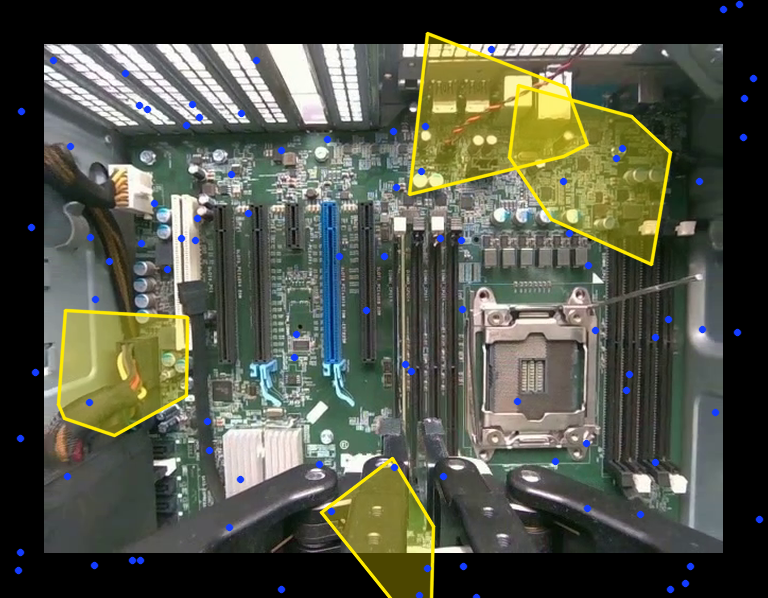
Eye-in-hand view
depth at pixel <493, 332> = 239 mm
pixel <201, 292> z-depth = 228 mm
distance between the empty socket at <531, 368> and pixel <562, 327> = 30 mm
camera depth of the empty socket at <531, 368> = 244 mm
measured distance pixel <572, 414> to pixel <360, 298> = 141 mm
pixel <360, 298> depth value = 242 mm
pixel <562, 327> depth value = 239 mm
